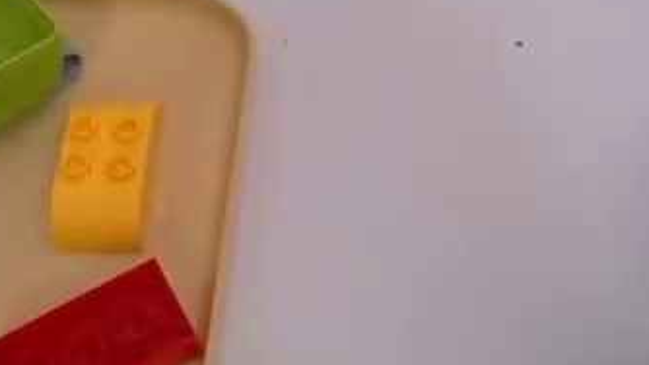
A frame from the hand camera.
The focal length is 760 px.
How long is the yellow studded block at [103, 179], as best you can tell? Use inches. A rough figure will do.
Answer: 2 inches
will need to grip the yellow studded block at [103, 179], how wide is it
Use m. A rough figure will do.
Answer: 0.03 meters
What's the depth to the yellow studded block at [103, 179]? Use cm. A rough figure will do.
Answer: 27 centimeters
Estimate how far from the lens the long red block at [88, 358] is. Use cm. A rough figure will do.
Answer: 24 centimeters
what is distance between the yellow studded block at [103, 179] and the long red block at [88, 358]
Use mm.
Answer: 65 millimeters
